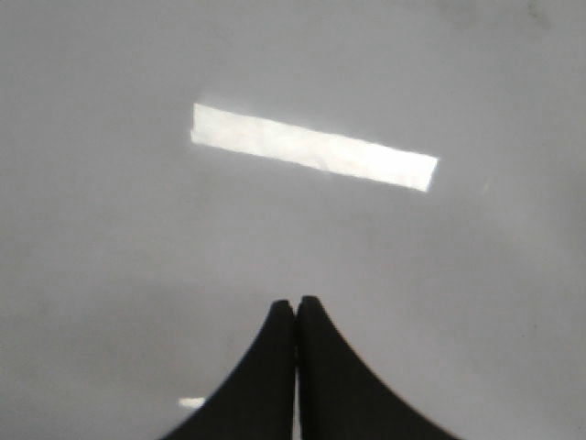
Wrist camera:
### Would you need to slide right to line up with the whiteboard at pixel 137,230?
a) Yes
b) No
b)

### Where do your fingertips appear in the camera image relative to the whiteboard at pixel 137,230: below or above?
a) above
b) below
b)

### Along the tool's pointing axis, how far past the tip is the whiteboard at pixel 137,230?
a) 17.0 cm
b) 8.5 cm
b)

